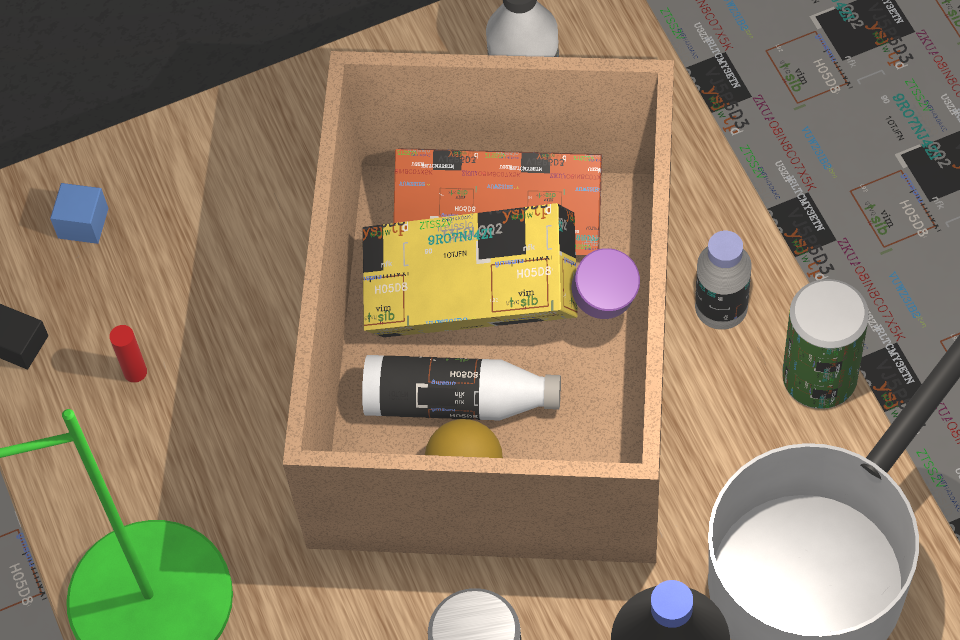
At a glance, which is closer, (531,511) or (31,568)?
(531,511)

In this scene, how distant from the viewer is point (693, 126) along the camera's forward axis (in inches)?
91.27

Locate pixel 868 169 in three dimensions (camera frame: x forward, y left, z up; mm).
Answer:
(3077, -482, 187)

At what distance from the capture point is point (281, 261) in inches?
89.44

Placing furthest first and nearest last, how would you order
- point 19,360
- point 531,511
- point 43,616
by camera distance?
1. point 43,616
2. point 19,360
3. point 531,511

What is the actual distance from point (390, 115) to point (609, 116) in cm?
19.7

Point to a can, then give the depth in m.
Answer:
(824,343), 2.067 m

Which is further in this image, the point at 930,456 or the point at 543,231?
the point at 930,456

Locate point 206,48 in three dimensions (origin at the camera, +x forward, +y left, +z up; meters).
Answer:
(2.514, 0.277, 0.275)

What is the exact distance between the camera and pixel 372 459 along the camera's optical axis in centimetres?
198.3

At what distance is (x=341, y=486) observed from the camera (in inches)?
79.31

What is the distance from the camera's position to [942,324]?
9.738 ft

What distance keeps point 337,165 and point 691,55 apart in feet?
3.667

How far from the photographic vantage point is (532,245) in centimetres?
213.0

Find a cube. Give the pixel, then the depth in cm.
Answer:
(79, 213), 226.2 cm

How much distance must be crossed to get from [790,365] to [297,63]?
0.578 metres

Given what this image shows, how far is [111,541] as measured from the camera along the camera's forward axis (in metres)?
2.131

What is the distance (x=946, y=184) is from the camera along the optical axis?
3.060 meters

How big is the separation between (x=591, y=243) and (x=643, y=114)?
124mm
